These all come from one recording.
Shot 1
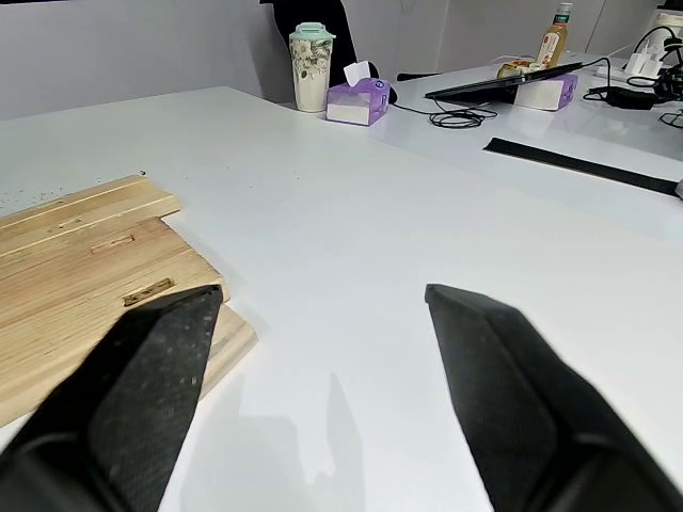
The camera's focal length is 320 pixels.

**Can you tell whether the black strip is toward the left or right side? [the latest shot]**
right

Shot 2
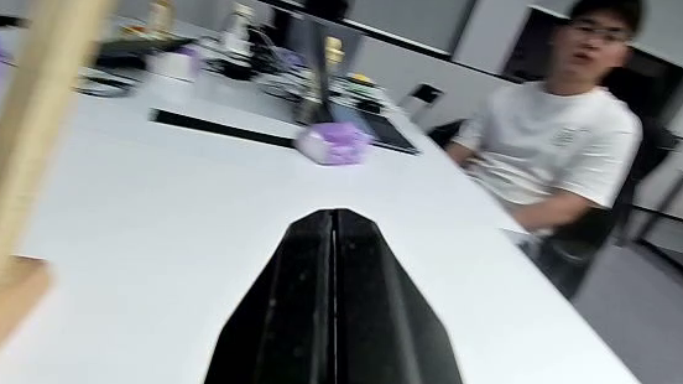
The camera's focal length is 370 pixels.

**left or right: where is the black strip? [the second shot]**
left

